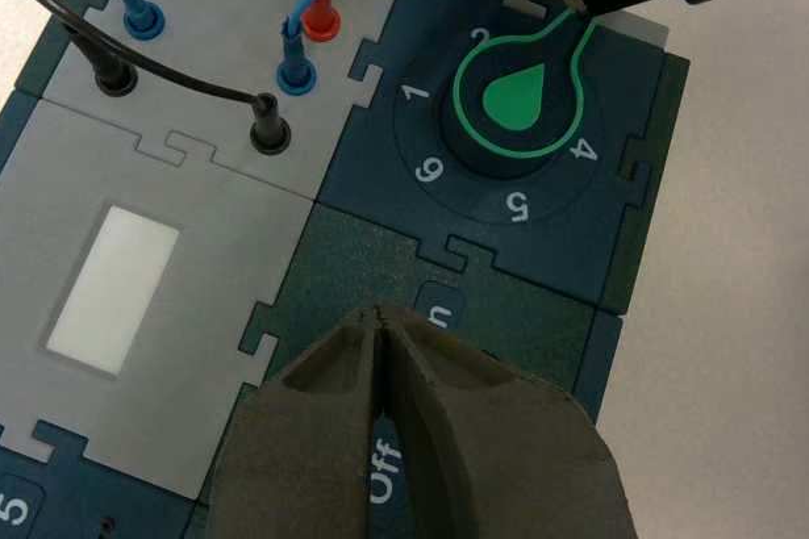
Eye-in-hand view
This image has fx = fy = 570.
Prompt: What gripper opening do I need for the green-rimmed knob?
A) 0.8 inches
B) 1.6 inches
C) 3.4 inches
Response: B)

Prompt: What's the range from the camera to the green-rimmed knob?
A) 4.9 inches
B) 2.3 inches
C) 3.4 inches
D) 7.0 inches
Response: D)

